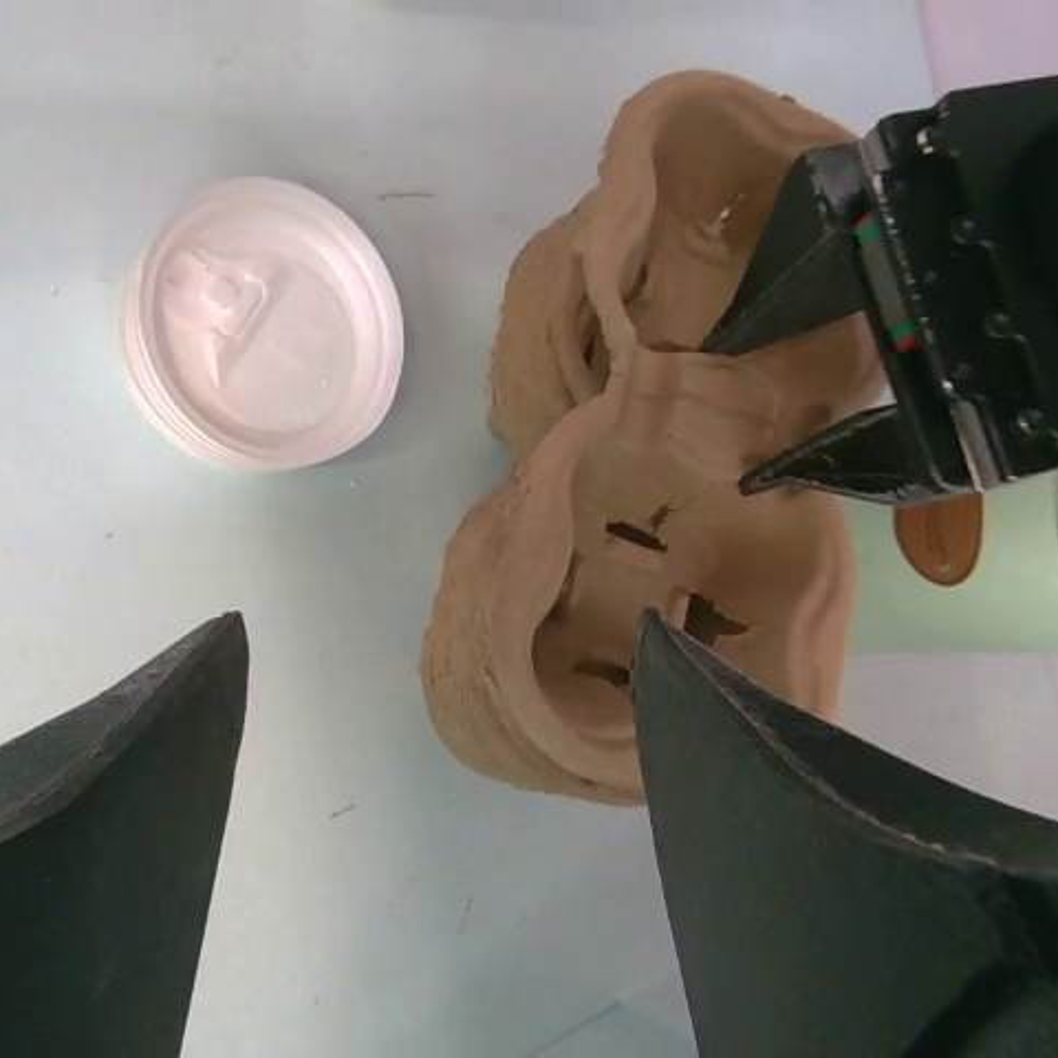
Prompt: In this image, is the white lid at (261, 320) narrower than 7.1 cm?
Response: No.

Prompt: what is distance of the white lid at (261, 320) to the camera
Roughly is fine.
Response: About 32 cm from the camera.

